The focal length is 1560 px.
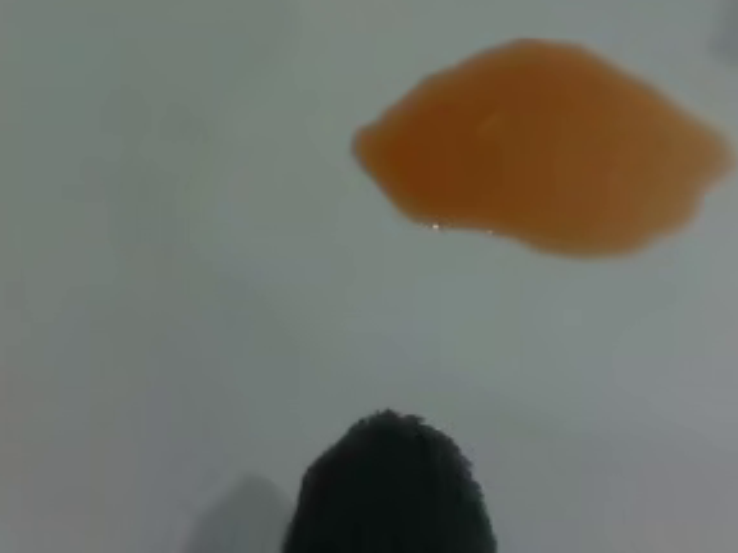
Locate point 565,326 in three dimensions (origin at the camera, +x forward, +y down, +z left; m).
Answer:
(0.274, 0.008, -0.033)

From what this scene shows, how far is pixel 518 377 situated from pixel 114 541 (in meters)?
0.075

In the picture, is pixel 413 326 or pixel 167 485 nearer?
pixel 167 485

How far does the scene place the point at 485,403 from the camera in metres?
0.261

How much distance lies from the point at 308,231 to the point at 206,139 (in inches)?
0.96

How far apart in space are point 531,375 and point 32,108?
96mm

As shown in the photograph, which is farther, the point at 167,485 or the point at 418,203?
the point at 418,203

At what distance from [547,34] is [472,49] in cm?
1.7

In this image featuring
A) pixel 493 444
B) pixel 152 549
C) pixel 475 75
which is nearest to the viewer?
pixel 152 549

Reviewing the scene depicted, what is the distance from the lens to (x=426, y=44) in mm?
296

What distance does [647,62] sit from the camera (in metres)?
0.312

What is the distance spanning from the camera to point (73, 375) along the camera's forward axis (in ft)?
0.785

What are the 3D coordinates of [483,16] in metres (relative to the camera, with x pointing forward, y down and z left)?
(0.304, -0.051, -0.022)

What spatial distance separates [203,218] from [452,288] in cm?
4.4

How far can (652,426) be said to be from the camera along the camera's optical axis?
0.269 m

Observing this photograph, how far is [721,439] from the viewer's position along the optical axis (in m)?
0.272

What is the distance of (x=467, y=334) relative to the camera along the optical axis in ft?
0.874

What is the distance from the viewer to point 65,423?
23.5 cm

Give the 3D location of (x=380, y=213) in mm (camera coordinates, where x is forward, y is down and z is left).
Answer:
(273, -11, -2)

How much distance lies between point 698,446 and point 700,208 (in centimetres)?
4.9

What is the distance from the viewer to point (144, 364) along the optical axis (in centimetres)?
24.4

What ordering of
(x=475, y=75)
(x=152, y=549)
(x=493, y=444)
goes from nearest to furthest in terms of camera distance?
(x=152, y=549) → (x=493, y=444) → (x=475, y=75)
